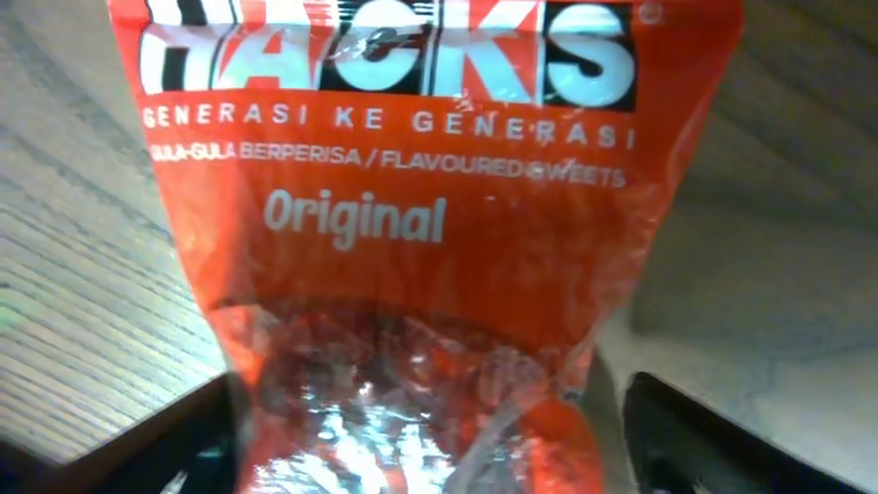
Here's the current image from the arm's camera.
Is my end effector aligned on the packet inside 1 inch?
no
